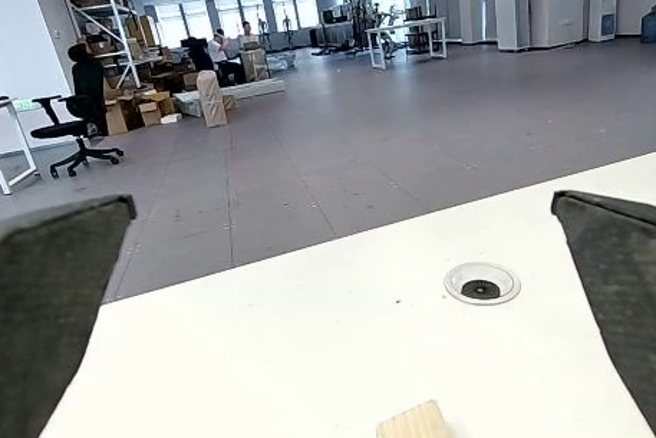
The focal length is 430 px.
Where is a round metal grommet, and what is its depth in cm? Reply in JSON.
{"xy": [477, 282], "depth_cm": 38.6}
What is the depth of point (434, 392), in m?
0.278
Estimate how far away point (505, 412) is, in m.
0.255
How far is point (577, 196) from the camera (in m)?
0.087
